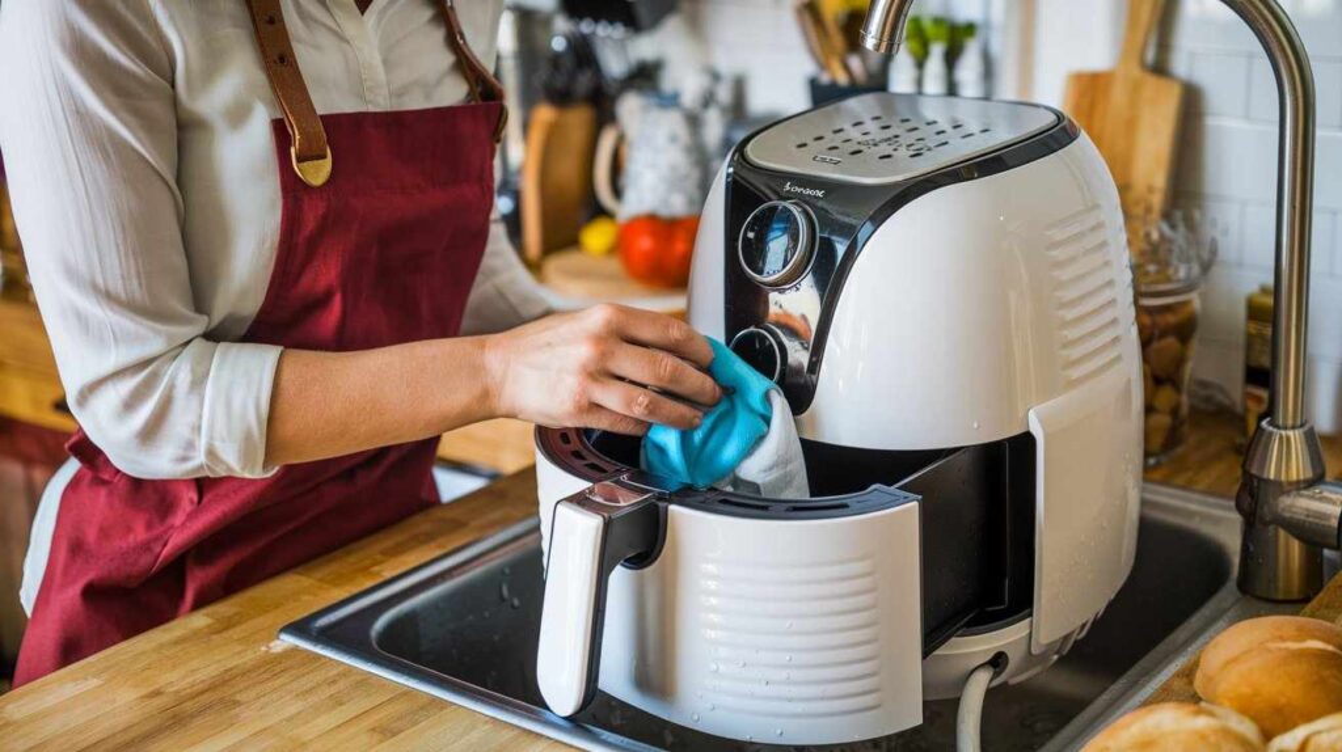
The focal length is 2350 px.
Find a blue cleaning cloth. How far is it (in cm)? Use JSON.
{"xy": [716, 427], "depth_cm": 132.1}
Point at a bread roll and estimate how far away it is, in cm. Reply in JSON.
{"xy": [1178, 731], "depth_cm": 115.0}
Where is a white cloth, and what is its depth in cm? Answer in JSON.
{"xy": [775, 460], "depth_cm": 131.1}
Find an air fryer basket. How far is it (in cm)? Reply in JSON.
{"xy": [880, 480], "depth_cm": 136.4}
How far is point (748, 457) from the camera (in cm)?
131.6
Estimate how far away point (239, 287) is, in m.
1.442
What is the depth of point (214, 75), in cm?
140.1
